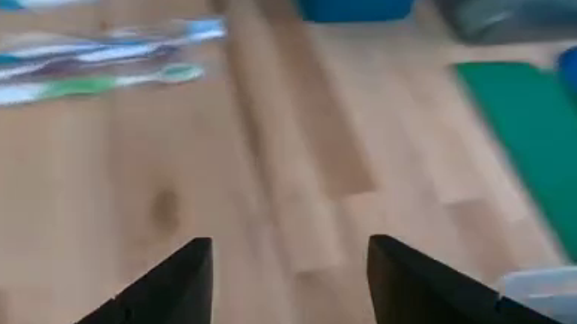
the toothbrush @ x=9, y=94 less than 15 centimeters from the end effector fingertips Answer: No
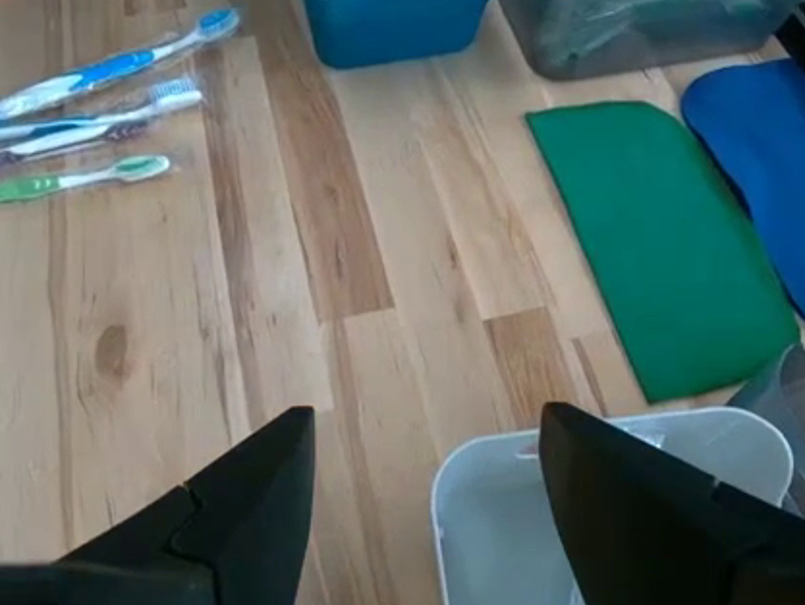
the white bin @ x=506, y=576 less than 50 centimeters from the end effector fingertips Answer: Yes
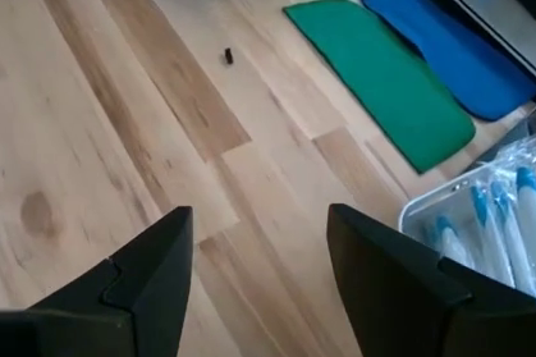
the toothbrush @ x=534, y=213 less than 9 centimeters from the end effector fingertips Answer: No
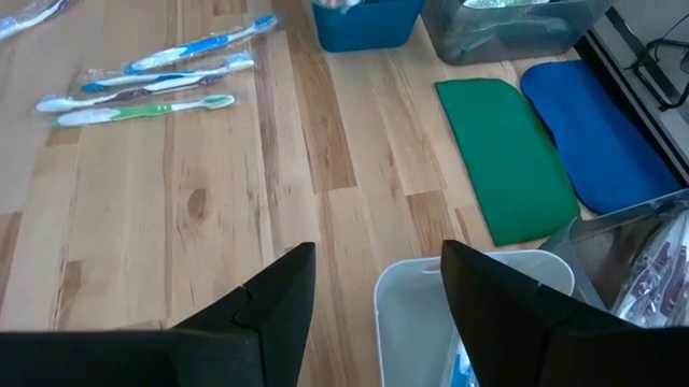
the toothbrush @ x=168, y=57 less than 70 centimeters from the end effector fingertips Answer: Yes
